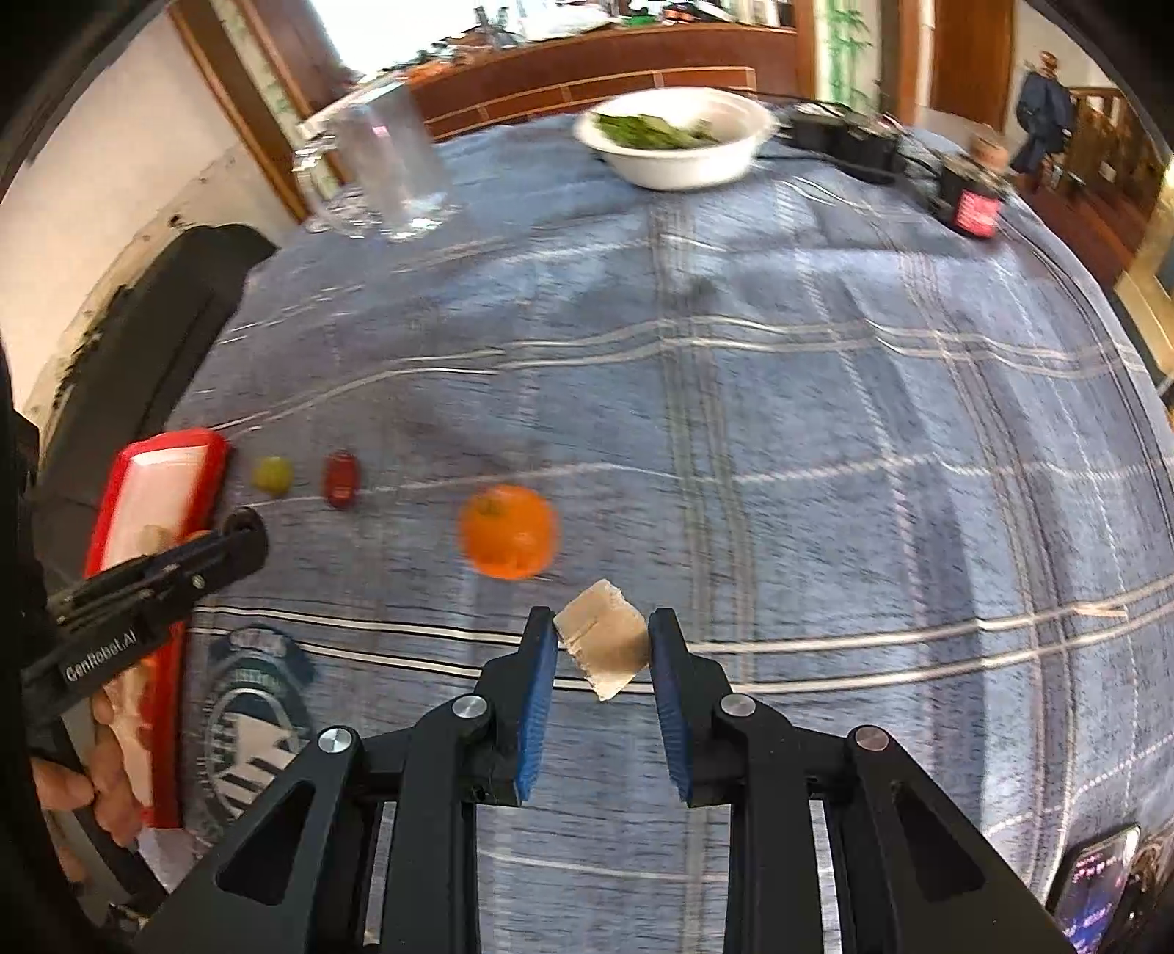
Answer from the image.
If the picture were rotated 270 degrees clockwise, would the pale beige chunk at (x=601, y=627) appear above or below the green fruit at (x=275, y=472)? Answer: Above
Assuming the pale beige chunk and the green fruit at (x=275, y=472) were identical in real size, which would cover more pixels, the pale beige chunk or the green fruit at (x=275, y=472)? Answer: The pale beige chunk
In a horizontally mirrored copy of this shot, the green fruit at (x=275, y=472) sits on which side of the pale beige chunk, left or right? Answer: Right
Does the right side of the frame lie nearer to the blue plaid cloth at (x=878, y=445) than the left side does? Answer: Yes
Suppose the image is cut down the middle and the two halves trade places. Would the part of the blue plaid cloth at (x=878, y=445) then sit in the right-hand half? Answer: No
